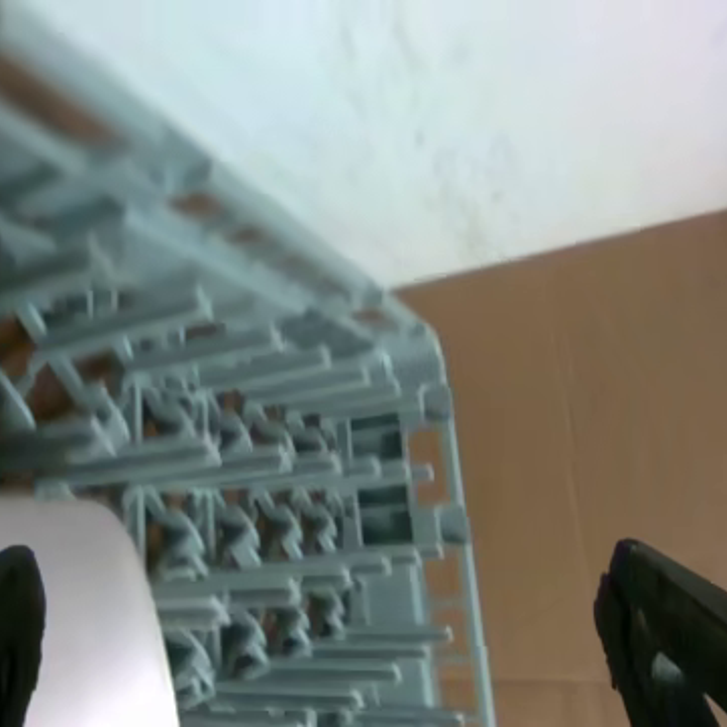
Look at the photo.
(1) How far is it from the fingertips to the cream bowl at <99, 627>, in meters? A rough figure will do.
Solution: around 0.07 m
